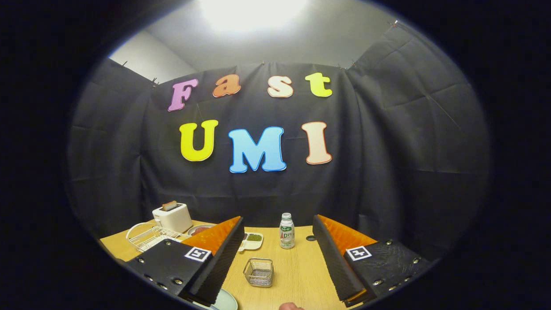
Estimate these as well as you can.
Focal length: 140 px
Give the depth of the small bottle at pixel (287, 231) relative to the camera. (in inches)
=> 19 inches or so.
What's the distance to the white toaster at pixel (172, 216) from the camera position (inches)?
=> The white toaster at pixel (172, 216) sits about 20 inches away.
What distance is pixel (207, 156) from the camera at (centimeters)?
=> I'd say 85 centimeters.
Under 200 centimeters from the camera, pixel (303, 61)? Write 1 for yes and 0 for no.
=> 1
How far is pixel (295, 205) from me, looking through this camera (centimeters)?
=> Estimated at 82 centimeters.
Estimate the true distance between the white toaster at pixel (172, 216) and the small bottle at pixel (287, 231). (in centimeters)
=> Close to 55 centimeters.
